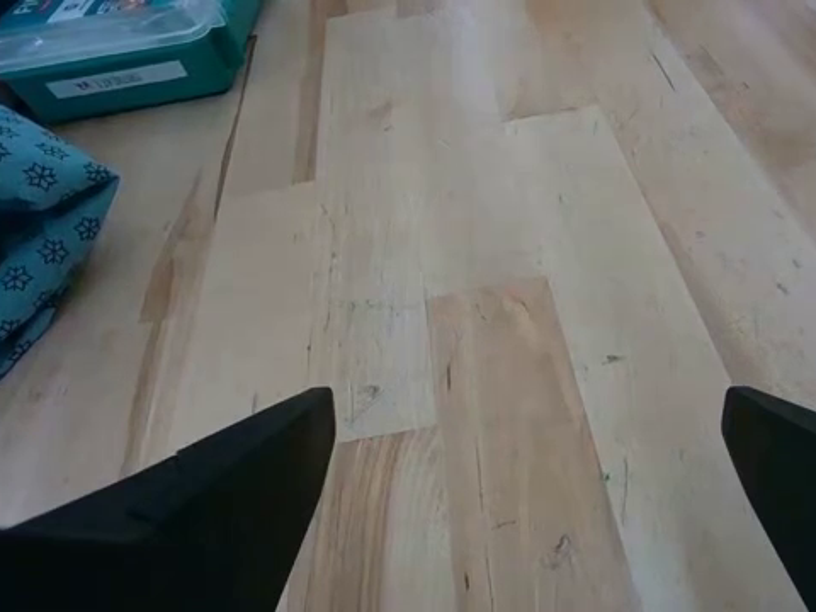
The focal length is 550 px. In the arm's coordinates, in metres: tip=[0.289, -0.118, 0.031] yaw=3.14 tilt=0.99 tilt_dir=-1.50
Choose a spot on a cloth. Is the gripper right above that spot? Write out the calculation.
Cloth: pixel (22, 192)
Where the gripper would land: (543, 491)
Gap right in the picture ≈ -0.174 m
Gap up in the picture ≈ 0.097 m
Picture right, in the arm's axes = (cos(yaw), sin(yaw)) = (cos(3.14), sin(3.14)) = (-1.000, 0.002)
Picture up, in the arm's axes = (-sin(yaw), cos(yaw)) = (-0.002, -1.000)
Move = gap right * picture right + gap up * picture up = -0.174 * (-1.000, 0.002) + 0.097 * (-0.002, -1.000) = (0.174, -0.097) m
New position = tip + move = (0.289, -0.118) + (0.174, -0.097) = (0.463, -0.215) m
Distance to move = sqrt(0.174^2 + (-0.097)^2) = 0.199 m
Lined up (within 0.02 m)? 0.199 >= 0.02, so no
